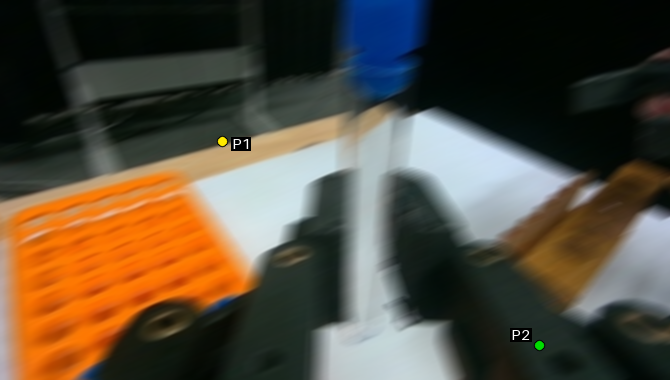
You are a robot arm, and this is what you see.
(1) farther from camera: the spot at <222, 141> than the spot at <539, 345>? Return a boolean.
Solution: true
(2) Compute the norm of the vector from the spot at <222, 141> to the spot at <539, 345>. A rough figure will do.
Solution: I get 181 centimetres.
